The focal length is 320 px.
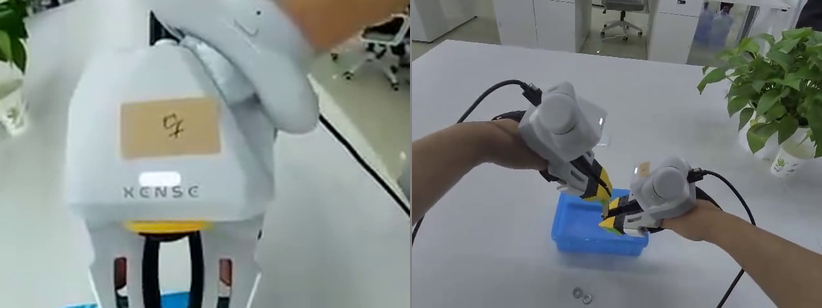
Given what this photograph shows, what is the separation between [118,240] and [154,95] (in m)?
0.086

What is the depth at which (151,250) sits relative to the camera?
0.151 meters

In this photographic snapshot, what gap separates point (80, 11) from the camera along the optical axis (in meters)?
1.155

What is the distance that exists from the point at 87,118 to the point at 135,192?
0.026 m

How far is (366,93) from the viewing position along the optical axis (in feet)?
6.516

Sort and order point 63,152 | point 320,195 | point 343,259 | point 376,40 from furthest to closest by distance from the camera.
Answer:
point 376,40 → point 63,152 → point 320,195 → point 343,259

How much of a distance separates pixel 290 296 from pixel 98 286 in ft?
0.605

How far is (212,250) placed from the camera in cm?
14.4

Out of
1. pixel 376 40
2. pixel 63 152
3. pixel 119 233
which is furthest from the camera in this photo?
pixel 376 40

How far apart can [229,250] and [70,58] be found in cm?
73.0

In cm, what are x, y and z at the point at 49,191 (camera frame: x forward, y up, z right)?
(37.7, -4.2, -19.8)

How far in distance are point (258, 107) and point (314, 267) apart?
23.2cm

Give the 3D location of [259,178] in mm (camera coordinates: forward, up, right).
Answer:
(91, -7, 16)

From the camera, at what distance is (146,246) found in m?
0.148

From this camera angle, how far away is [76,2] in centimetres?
136.1

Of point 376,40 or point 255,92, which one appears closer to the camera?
point 255,92

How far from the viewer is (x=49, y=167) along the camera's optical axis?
1.360 ft

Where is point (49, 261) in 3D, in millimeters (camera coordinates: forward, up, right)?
(296, -109, -163)

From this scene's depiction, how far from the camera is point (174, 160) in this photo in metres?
0.080

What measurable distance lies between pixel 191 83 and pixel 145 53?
1.8cm

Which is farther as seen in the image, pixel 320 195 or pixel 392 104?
pixel 392 104

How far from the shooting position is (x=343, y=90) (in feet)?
6.594

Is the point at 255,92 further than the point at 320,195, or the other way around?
the point at 320,195
